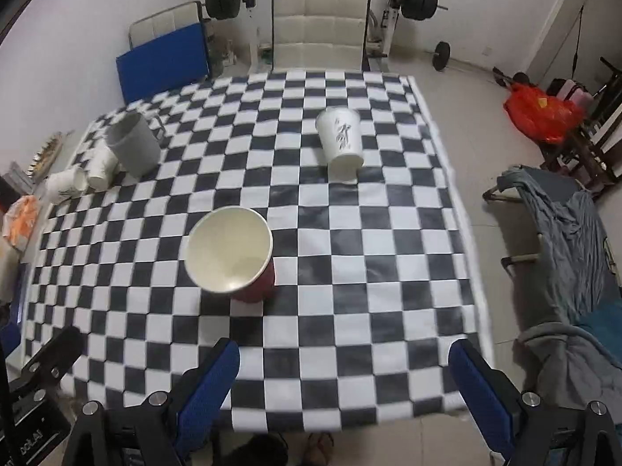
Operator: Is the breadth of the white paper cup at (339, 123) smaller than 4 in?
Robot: yes
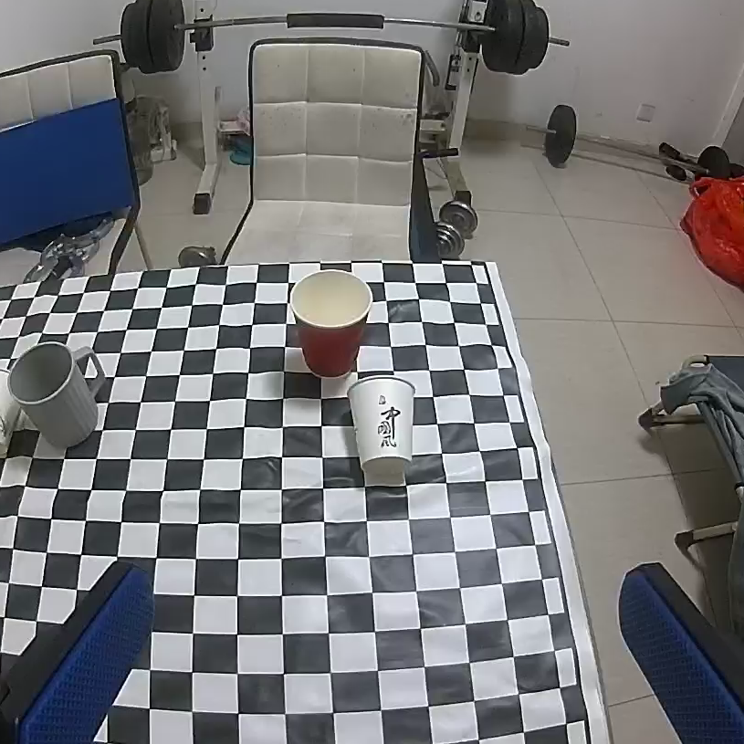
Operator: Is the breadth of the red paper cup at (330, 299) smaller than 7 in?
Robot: yes
